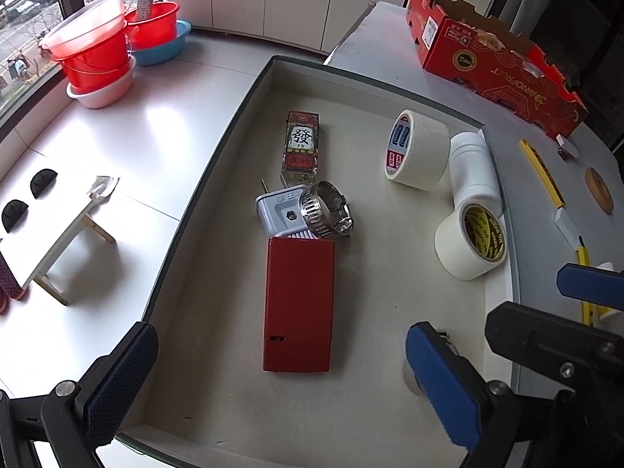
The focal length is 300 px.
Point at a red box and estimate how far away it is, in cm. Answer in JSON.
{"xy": [300, 264], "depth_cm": 14.5}
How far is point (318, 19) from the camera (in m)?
0.996
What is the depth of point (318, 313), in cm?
14.1
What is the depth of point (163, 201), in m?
0.811
